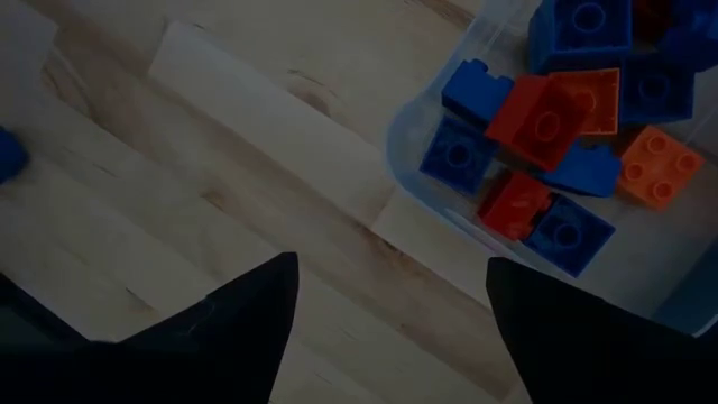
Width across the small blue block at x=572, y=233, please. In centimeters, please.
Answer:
Roughly 3.3 centimeters
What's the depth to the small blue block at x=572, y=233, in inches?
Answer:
Roughly 7.4 inches
